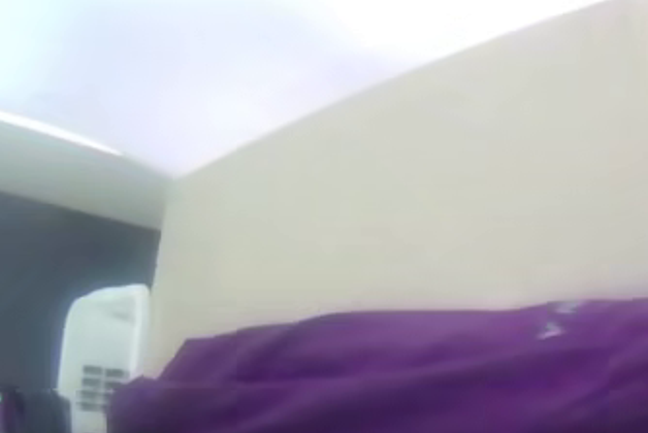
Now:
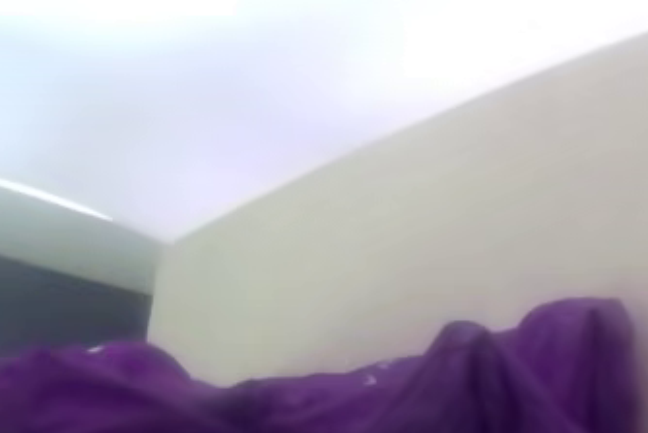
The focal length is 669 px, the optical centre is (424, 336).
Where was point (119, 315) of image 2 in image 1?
[130, 253]
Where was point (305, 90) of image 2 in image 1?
[334, 16]
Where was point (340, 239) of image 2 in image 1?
[373, 180]
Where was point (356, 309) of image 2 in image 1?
[390, 260]
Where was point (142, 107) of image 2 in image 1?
[154, 35]
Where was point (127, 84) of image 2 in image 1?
[137, 9]
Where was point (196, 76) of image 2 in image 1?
[214, 0]
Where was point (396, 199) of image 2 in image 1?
[440, 136]
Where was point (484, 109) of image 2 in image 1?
[545, 39]
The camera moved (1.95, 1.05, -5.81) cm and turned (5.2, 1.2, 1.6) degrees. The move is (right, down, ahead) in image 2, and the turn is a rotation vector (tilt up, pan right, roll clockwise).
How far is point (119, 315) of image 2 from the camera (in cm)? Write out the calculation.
In image 1: (130, 253)
Lens distortion: too large to triangulate
Estimated depth ≈ 166.3 cm
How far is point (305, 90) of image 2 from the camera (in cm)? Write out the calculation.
In image 1: (334, 16)
Lens distortion: too large to triangulate
Estimated depth ≈ 66.5 cm
